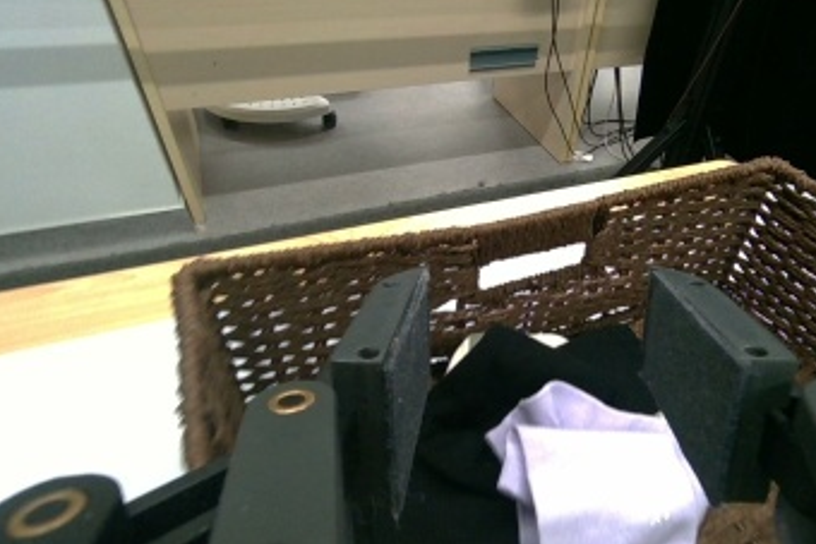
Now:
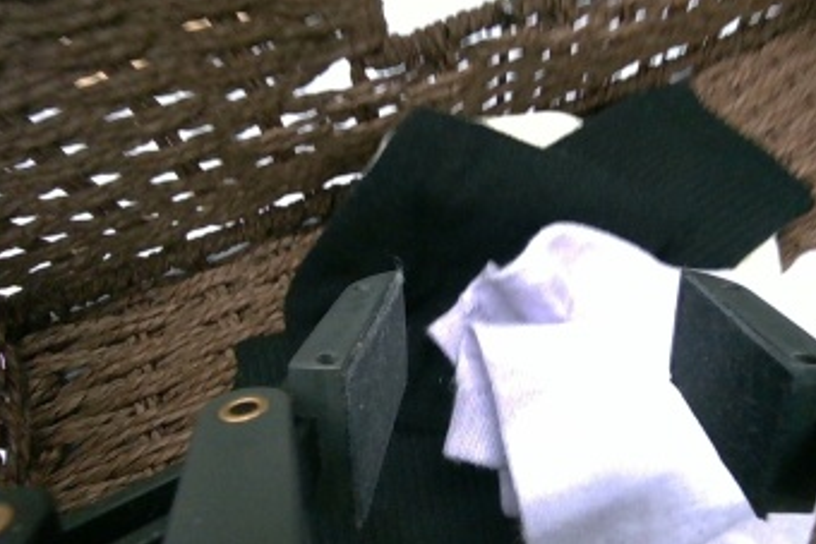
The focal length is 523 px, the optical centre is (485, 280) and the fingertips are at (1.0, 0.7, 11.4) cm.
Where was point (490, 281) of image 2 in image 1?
[521, 406]
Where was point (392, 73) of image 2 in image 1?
[475, 306]
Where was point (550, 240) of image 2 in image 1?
[552, 386]
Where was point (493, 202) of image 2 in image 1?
[526, 369]
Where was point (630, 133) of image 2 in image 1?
[594, 346]
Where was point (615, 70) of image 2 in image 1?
[588, 315]
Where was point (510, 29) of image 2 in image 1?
[534, 291]
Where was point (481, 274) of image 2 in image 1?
[515, 407]
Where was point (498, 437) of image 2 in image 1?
[525, 479]
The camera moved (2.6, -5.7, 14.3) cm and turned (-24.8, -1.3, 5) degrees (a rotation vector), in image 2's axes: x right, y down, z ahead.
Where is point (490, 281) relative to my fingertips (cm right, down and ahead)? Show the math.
In image 1: (521, 406)
Lens distortion: small
With the camera's turn undone = (521, 406) rotated by (24.8, 1.3, -5) degrees = (534, 172)
Shift in y = 172 - 281 = -109 px
Pixels from centre = 172 - 280 = -108 px
Depth = (focal length * move down - pixels from centre * move ahead) / shift = (523 * (-5.7) - (-108) * 14.3) / (-109) = (-2981.1 - (-1544.4)) / (-109) = -1436.7 / (-109) = 13.2 cm
Right of the camera = (x - centre x) * depth / focal length = (490 - 485) * 13.2 / 523 = 0.1 cm
Down from the camera = (y - centre y) * depth / focal length = (281 - 280) * 13.2 / 523 = 0.0 cm
Offset = (right, down, depth) - fingertips = (0.1, 0.0, 13.2) - (1.0, 0.7, 11.4) = (-0.9, -0.7, 1.8) cm
Between the fingers? no
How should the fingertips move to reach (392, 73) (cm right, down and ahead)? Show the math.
In image 1: (475, 306)
Lens distortion: small
With the camera's turn undone = (475, 306) rotated by (24.8, 1.3, -5) degrees = (479, 70)
Shift in x = 479 - 392 = 87 px
Pixels from centre = 479 - 485 = -6 px
Depth = (focal length * move right - pixels from centre * move ahead) / shift = (523 * 2.6 - (-6) * 14.3) / 87 = (1359.8 - (-85.8)) / 87 = 1445.6 / 87 = 16.6 cm
Right of the camera = (x - centre x) * depth / focal length = (392 - 485) * 16.6 / 523 = -3.0 cm
Down from the camera = (y - centre y) * depth / focal length = (73 - 280) * 16.6 / 523 = -6.6 cm
Offset = (right, down, depth) - fingertips = (-3.0, -6.6, 16.6) - (1.0, 0.7, 11.4) = (-4.0, -7.3, 5.2) cm
Between the fingers? no
